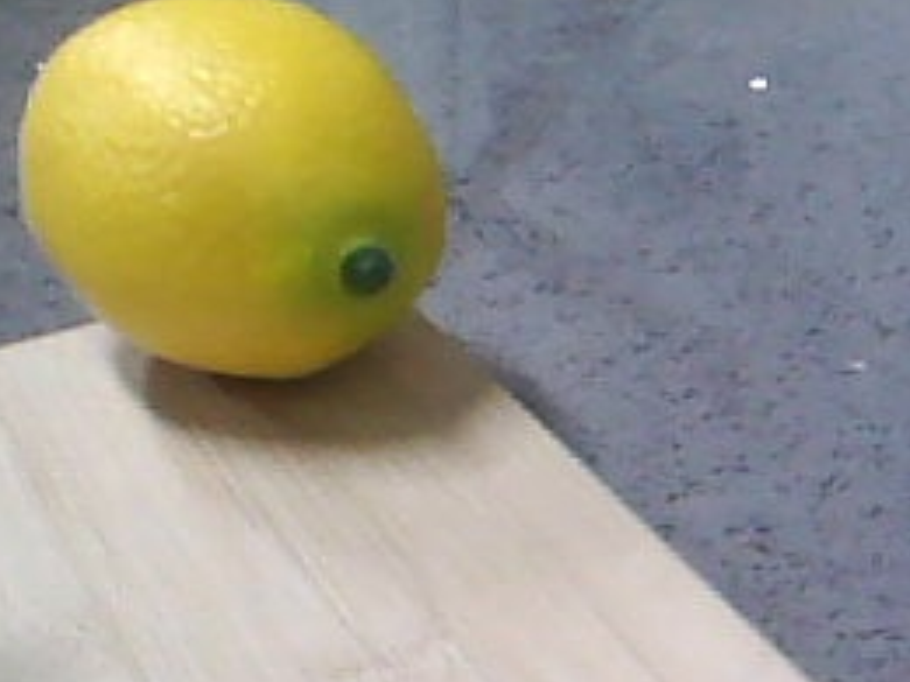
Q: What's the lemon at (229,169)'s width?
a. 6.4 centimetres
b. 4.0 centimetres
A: a. 6.4 centimetres
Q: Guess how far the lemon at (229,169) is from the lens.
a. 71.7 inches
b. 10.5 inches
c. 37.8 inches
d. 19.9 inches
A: b. 10.5 inches
